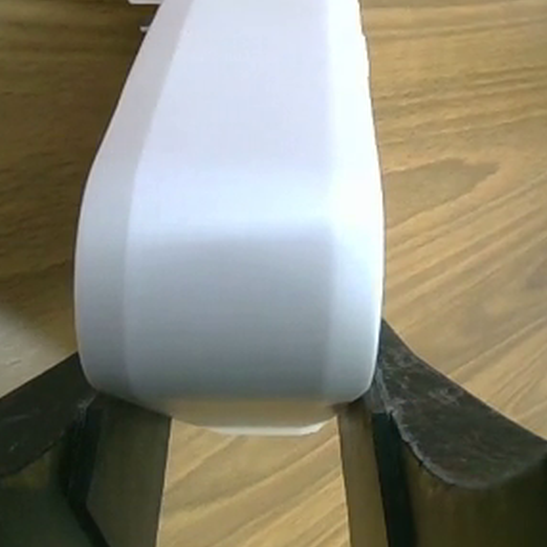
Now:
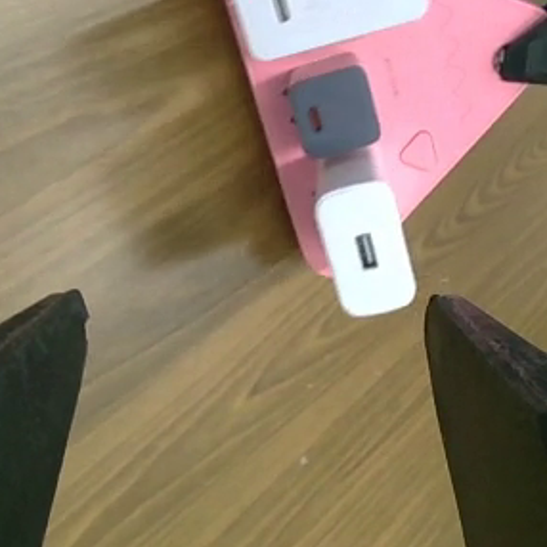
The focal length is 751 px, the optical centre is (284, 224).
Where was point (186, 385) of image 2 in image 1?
hidden
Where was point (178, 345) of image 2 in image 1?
hidden
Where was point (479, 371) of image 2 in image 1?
on the gripper
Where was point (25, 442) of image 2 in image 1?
on the gripper
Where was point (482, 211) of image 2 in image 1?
out of view
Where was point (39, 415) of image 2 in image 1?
on the gripper
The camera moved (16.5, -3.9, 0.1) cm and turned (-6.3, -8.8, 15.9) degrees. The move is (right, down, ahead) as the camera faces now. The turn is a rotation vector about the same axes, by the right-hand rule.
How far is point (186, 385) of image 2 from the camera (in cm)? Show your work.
Same point in image 1: hidden, so can't triangulate
Depth ≈ 30.2 cm
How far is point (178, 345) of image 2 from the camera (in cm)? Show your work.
Same point in image 1: hidden, so can't triangulate
Depth ≈ 29.9 cm
